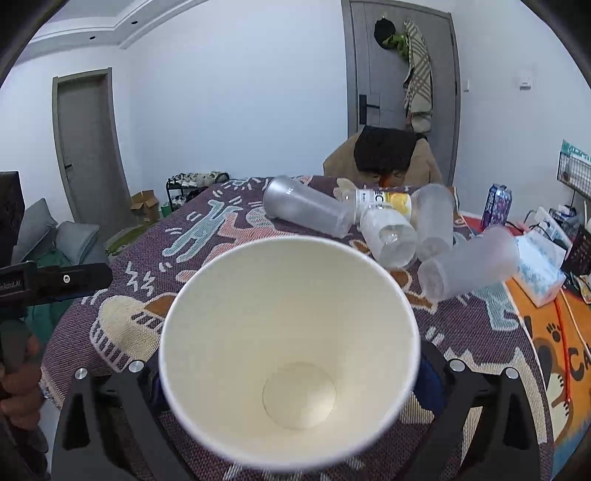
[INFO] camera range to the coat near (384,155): 87.6 cm
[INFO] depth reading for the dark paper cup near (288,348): 12.5 cm
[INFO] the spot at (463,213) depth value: 49.2 cm
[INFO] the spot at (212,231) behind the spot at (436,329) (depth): 21.2 cm
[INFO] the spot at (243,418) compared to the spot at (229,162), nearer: the spot at (243,418)
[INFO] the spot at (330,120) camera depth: 149.9 cm
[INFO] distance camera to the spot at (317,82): 134.2 cm
